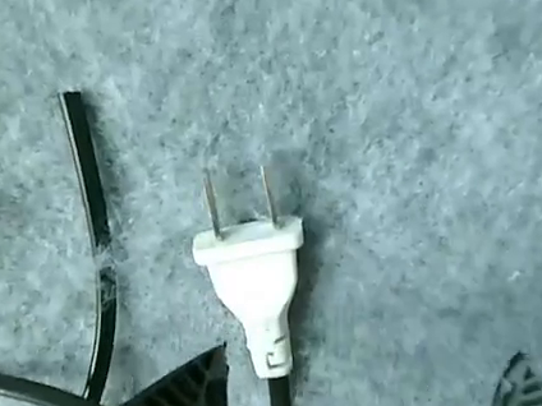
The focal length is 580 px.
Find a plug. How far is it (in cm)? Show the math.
Location: (248, 258)
Endpoints: (208, 268), (297, 276)
Size in pixels = √((297 − 208)² + (276 − 268)²) = 89 px
Actual size ≈ 1.9 cm
Distance = focal length × actual size / size in pixels = 580 × 1.9 / 89 = 12.4 cm
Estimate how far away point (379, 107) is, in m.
0.112
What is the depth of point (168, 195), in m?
0.122
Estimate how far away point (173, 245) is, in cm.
12.7
